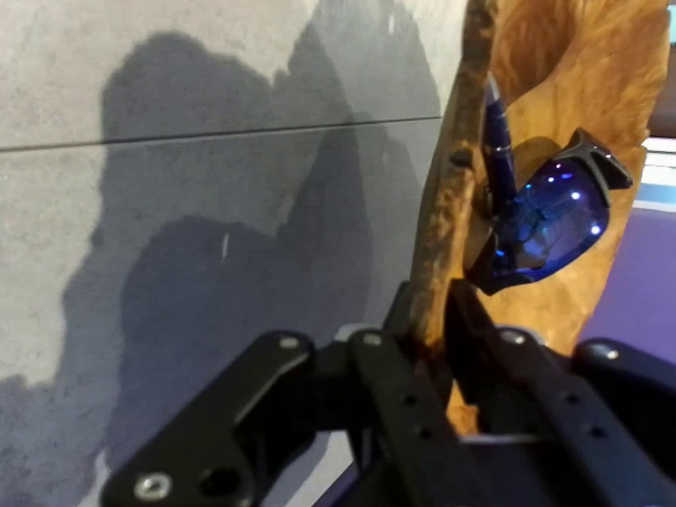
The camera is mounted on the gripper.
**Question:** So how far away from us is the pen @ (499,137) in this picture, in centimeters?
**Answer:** 19.4 centimeters.

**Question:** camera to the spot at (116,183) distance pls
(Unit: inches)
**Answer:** 6.6 inches.

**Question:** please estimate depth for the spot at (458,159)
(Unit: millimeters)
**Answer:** 135 millimeters.

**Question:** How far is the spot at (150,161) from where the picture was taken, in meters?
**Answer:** 0.176 meters.

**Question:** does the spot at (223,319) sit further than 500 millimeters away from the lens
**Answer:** Nope.

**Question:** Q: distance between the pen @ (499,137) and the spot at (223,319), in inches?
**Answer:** 5.0 inches.

